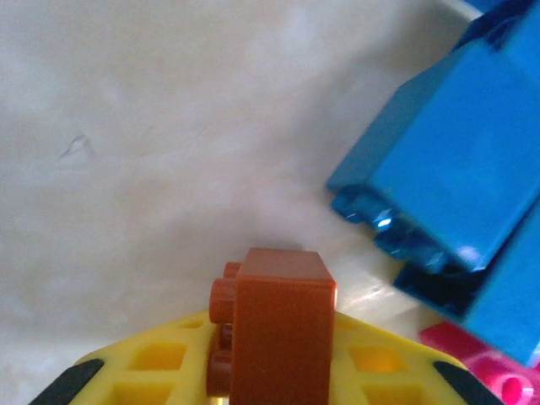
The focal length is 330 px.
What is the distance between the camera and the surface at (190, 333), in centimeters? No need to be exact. 7 cm
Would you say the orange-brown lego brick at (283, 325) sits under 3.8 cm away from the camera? no
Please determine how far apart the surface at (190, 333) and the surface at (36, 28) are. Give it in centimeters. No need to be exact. 9 cm
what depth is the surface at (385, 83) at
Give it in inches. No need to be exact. 4 in
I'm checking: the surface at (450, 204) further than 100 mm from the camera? no
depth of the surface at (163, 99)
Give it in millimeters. 92 mm
